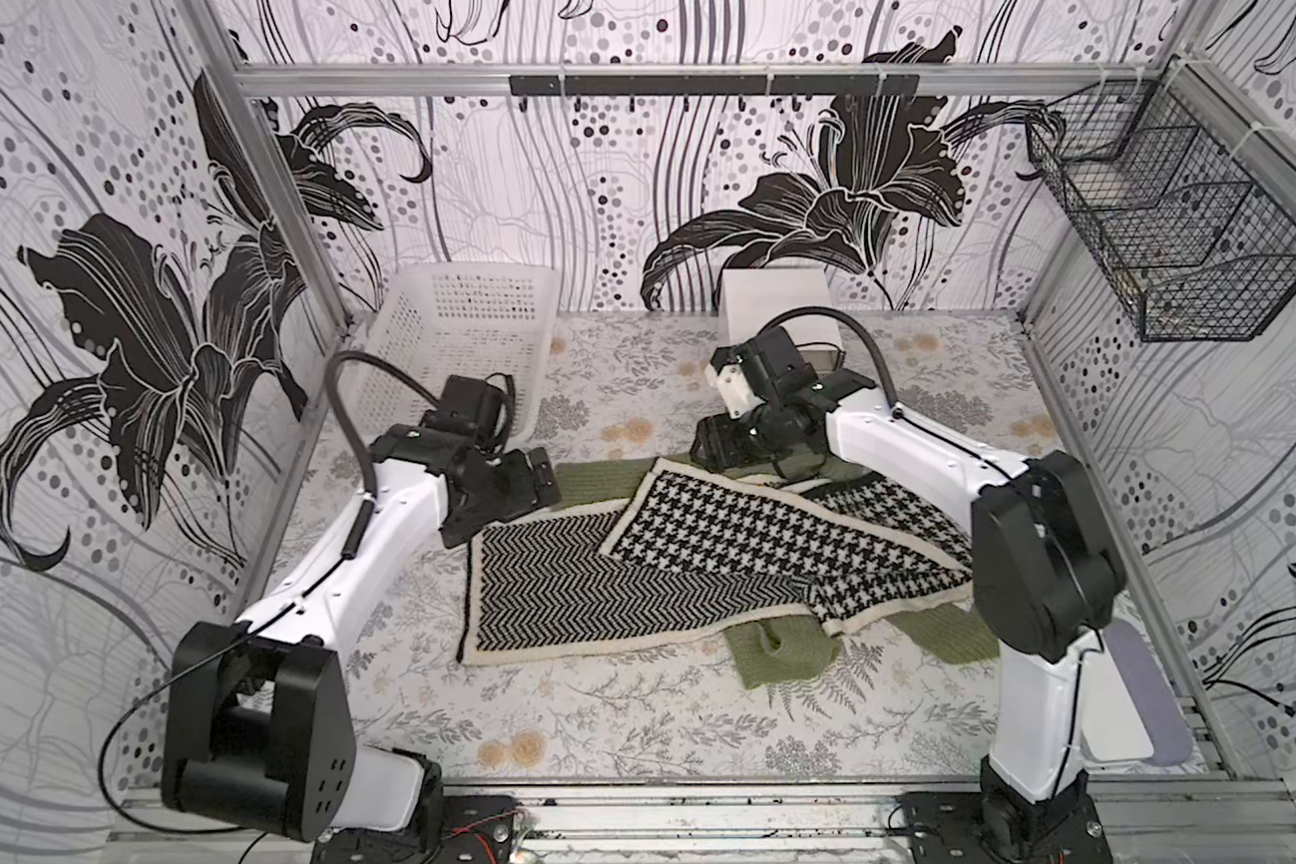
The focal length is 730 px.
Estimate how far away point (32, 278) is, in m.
0.650
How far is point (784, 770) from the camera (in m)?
0.794
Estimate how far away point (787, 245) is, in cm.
117.7
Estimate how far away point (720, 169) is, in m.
1.071
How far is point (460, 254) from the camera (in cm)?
117.8
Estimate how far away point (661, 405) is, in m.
1.115
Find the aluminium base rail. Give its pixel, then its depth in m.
(1140, 825), 0.764 m
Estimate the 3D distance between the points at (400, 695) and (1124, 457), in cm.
102.6
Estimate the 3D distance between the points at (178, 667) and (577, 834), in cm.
50.1
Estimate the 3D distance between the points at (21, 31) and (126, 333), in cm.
28.8
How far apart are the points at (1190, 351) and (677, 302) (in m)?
0.726
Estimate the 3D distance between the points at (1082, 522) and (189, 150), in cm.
100.6
